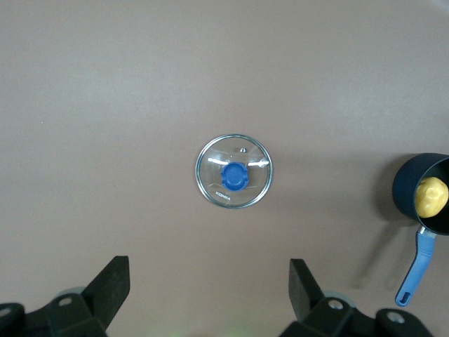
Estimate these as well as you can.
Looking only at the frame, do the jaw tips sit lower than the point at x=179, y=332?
No.
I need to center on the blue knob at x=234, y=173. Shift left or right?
Right.
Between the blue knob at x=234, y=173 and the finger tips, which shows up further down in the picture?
In the picture, the finger tips appear further down.
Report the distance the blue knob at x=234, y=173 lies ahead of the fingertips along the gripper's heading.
Around 39.6 cm to go.
